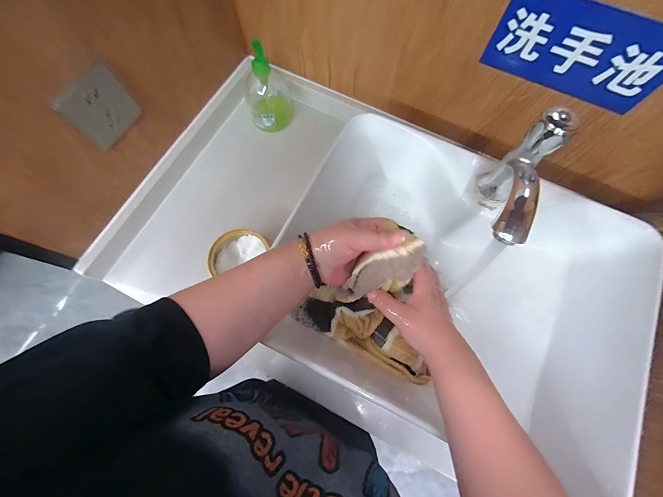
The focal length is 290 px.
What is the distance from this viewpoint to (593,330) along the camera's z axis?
403 mm

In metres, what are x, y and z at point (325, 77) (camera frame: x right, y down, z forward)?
(-0.012, -0.331, 0.562)

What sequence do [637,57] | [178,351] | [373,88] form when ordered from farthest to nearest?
[373,88] > [637,57] > [178,351]

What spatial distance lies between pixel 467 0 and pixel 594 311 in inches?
17.58

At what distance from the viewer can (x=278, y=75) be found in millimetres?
560

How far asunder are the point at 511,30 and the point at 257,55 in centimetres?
36.4

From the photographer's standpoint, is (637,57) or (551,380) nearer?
(637,57)

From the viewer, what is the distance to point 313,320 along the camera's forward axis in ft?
1.413

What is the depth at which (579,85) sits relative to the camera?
1.236ft

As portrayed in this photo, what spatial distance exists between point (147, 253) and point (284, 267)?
1.171ft

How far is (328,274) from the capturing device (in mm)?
320

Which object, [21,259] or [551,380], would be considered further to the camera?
[21,259]

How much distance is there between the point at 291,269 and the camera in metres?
0.306

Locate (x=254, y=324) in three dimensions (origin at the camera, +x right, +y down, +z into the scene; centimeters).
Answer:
(-7.9, 7.8, 29.7)

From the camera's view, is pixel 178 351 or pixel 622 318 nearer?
pixel 178 351

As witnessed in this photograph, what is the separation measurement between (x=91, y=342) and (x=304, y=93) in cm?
53.6

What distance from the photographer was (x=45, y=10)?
1.072ft

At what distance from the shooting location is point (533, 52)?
0.370 m

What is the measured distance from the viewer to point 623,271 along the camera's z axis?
15.82 inches

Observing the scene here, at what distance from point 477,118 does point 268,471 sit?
549 millimetres

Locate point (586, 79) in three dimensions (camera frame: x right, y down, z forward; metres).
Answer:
(0.323, -0.214, 0.368)

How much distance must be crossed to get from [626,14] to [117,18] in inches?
23.27

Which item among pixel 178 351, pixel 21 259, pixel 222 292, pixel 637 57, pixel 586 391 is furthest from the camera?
pixel 21 259
